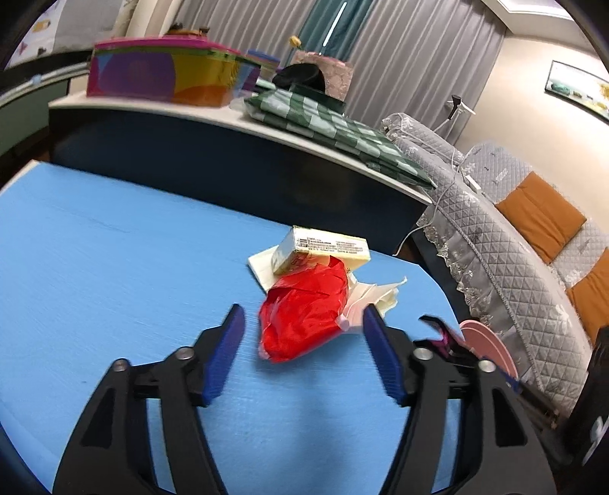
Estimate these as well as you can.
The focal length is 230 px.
The 3D distance between point (485, 118) and the yellow carton at (323, 248) comes to 241 cm.
In the real scene, the red plastic wrapper at (304, 311) and the blue table at (114, 247) are separated by 18 cm, point to point.
The segment joining point (179, 255) and point (337, 120) has a length of 35 cm.
Along the camera's viewing axis, the yellow carton at (323, 248) is 18 cm out.
Between point (181, 152) and point (463, 241), the distance is 89 cm.
The depth of the blue table at (114, 247) is 16 cm.
Between point (446, 197) and point (472, 223), the distance is 20 cm.
For the red plastic wrapper at (304, 311) versus point (337, 120), the deeper object is point (337, 120).
